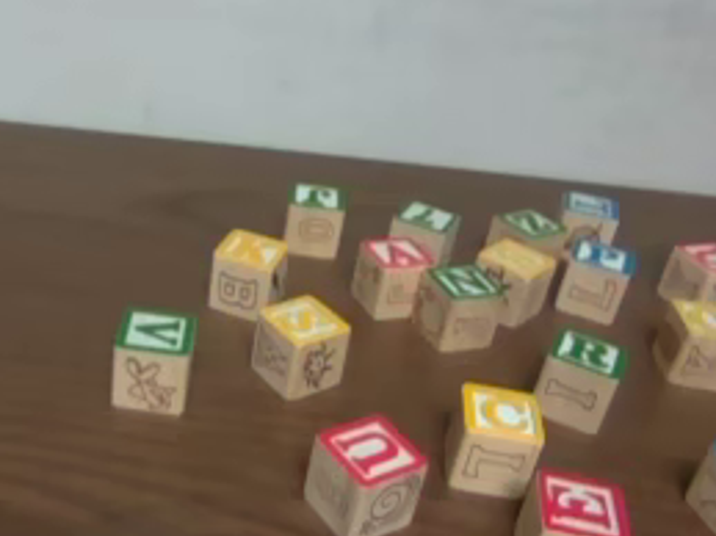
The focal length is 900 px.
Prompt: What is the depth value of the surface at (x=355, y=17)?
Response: About 58.2cm

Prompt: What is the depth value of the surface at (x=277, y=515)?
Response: About 32.5cm

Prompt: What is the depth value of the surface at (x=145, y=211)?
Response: About 50.8cm

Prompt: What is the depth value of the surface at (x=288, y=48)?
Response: About 58.6cm

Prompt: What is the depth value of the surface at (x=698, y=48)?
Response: About 61.8cm

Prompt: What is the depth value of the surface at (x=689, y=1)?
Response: About 60.2cm

